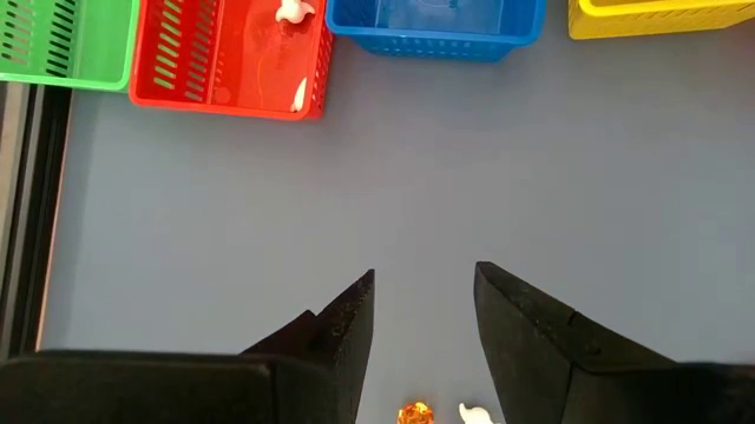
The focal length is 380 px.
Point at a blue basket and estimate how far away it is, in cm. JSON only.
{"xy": [501, 18], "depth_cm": 24.6}
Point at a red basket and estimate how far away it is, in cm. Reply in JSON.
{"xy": [224, 63], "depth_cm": 27.3}
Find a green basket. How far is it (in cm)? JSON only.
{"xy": [66, 45], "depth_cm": 28.4}
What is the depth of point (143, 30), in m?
0.223
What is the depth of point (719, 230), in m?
0.227
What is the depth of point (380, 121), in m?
0.259
